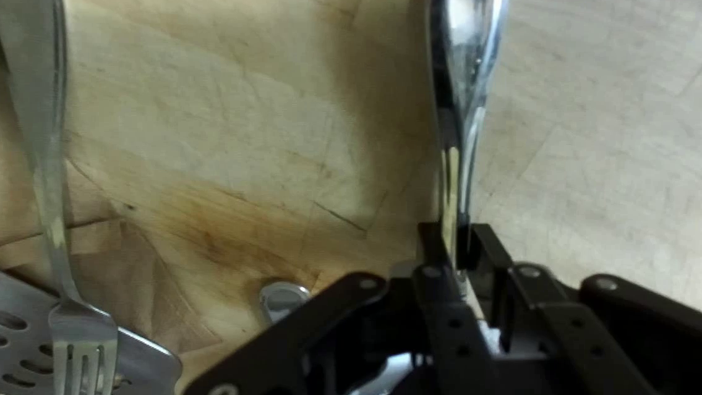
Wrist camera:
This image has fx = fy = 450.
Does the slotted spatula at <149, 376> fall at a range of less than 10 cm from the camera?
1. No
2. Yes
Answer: 1
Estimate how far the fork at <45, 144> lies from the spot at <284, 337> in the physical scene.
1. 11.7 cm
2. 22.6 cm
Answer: 1
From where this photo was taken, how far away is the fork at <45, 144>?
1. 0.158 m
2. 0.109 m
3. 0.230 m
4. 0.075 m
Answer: 1
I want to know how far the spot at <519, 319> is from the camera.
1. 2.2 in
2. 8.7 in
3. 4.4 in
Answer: 3
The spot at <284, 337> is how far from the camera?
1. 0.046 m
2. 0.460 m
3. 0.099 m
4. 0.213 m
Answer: 3
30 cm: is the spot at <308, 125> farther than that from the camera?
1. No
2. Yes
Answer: 1
